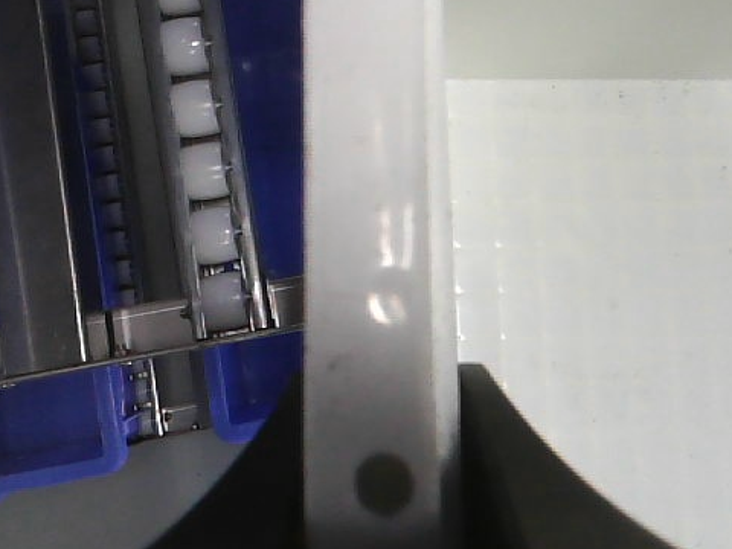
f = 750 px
As far as I can tell, the spot at (552, 209) is 12 inches from the camera.
The offset in depth of the spot at (621, 319) relative to the spot at (275, 412) is 8 inches.
The camera sees the spot at (551, 295) at a depth of 12 inches.
The spot at (610, 0) sits 10 inches from the camera.
The Euclidean distance from the spot at (269, 520) to the spot at (610, 0) measures 9 inches.
